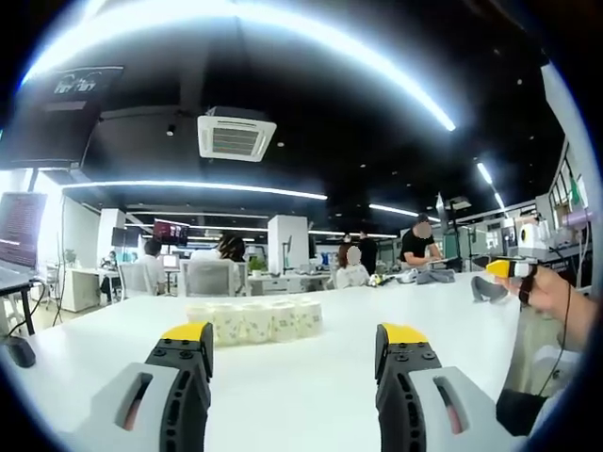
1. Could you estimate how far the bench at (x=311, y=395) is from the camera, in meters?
0.2
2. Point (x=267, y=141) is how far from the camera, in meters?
2.4
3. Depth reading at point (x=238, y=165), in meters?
3.4
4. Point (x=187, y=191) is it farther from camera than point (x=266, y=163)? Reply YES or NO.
YES
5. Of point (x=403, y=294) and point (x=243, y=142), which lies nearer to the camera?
point (x=403, y=294)
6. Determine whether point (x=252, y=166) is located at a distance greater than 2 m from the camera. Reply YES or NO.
YES
